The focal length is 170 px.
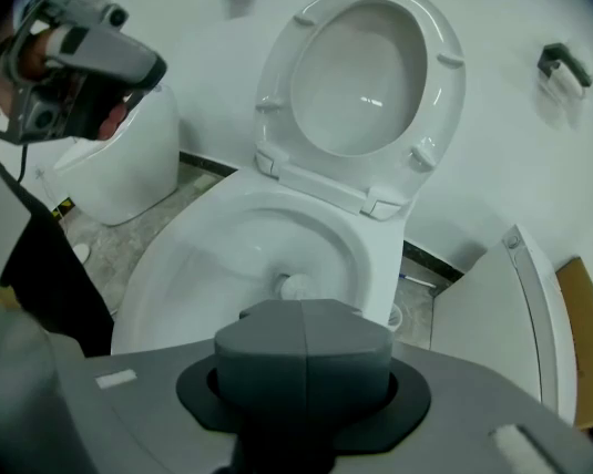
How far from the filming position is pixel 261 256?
0.416m

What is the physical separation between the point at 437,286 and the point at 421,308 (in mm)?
202

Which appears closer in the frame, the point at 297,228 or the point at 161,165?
the point at 297,228

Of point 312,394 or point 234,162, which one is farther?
point 234,162

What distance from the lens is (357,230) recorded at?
29.5cm

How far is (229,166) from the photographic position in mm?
947

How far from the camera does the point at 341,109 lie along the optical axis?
11.21 inches

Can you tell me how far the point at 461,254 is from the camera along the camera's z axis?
61.6cm

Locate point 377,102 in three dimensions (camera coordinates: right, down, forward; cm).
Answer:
(14.8, -25.8, 25.1)

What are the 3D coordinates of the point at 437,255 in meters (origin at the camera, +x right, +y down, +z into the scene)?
(0.727, 0.084, 0.698)

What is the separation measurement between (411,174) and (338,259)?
229mm

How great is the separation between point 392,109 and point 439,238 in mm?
691

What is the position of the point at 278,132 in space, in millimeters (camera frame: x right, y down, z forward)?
(-37, -210, 309)

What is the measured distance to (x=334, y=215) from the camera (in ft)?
1.050

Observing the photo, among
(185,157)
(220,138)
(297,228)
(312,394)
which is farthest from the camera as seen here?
(185,157)

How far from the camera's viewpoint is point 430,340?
515mm

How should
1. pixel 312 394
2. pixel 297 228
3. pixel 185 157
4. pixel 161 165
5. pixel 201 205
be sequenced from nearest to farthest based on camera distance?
pixel 312 394, pixel 201 205, pixel 297 228, pixel 161 165, pixel 185 157

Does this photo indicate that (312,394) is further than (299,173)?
No

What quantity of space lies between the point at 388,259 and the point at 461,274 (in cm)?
87.9

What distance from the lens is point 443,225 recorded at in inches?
23.51

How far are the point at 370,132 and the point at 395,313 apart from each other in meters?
0.584

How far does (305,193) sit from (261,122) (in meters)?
0.173

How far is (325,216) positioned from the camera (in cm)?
33.2
